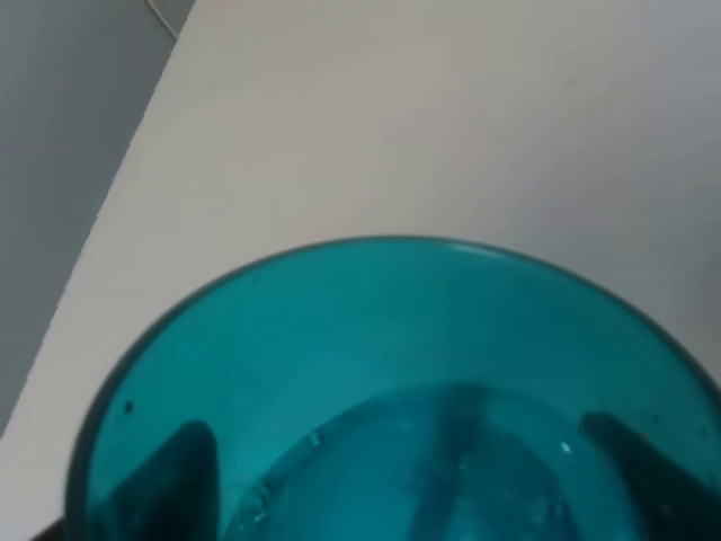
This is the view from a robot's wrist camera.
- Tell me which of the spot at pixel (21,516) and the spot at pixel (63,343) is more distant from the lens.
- the spot at pixel (63,343)
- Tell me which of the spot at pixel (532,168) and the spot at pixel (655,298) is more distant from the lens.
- the spot at pixel (532,168)
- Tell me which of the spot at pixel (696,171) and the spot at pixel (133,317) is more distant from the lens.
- the spot at pixel (133,317)
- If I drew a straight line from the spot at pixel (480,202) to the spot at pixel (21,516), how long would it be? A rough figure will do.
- approx. 9 inches
